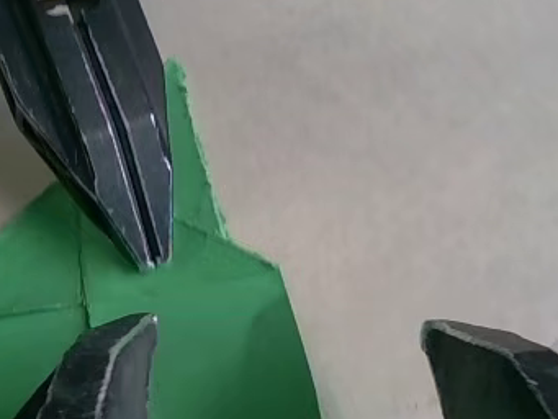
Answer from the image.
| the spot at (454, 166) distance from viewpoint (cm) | 15.7 |
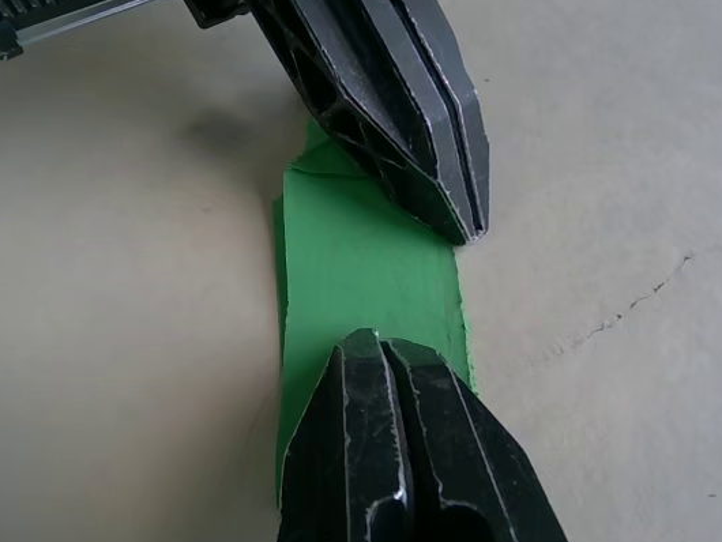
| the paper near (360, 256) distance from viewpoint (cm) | 11.5 |
